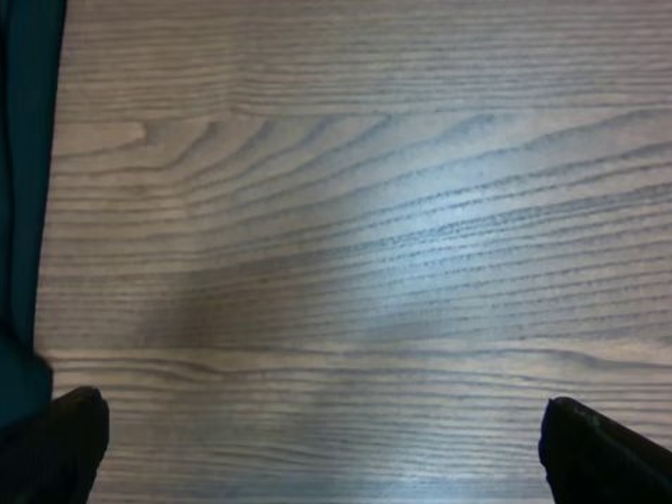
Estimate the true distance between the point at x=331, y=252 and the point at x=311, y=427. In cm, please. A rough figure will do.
9
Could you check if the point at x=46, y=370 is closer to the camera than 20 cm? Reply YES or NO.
NO
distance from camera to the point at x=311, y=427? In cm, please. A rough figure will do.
24
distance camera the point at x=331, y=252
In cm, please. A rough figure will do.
24
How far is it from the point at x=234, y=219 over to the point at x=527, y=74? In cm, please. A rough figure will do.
17
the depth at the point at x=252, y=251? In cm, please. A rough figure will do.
24
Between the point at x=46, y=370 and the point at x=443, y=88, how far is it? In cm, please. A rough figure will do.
26
